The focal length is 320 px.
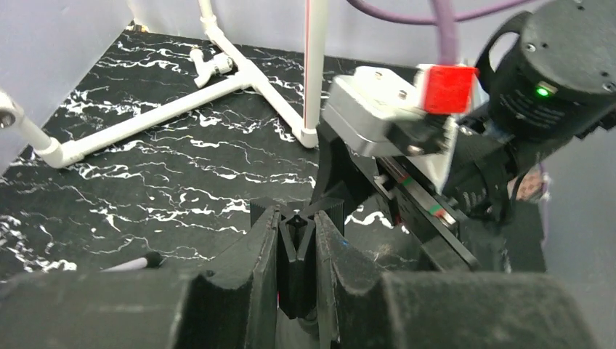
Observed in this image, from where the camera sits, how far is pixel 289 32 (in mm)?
696

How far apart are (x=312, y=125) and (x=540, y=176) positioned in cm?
39.8

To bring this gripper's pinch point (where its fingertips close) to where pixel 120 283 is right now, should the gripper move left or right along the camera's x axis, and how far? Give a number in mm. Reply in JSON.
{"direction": "left", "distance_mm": 17}

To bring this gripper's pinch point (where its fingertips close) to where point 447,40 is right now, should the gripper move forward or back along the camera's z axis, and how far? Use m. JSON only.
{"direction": "back", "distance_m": 0.021}

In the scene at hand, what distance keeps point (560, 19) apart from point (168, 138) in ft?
1.785

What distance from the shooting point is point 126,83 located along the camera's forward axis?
0.630 metres

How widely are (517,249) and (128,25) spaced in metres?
0.910

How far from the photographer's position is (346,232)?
1.535ft

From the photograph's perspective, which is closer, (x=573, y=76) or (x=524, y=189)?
(x=573, y=76)

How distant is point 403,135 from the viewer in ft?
0.451

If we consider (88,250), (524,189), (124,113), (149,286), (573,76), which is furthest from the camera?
(124,113)

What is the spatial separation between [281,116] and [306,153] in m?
0.096

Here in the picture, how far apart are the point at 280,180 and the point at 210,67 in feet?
0.965

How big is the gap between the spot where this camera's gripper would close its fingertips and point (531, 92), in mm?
132

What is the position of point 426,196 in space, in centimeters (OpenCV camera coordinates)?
(6.9, 1.1, 17.6)

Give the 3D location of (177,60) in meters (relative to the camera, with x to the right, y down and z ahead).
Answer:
(-0.269, -0.251, 0.672)

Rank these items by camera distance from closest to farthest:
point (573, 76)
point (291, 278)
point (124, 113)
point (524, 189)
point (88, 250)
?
point (291, 278) < point (573, 76) < point (88, 250) < point (524, 189) < point (124, 113)

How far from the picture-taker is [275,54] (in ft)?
2.272

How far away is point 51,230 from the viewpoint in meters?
0.456

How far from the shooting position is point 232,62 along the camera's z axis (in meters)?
0.647

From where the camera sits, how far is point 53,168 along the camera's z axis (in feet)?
1.689

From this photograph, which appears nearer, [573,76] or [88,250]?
[573,76]

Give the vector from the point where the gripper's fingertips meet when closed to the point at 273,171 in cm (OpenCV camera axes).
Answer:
(-4.6, -2.8, 37.4)

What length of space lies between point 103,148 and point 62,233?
0.156m

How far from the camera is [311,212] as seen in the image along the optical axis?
137 mm

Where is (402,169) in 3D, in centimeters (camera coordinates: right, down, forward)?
(6.1, -0.5, 19.1)

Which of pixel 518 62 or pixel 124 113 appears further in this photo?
pixel 124 113
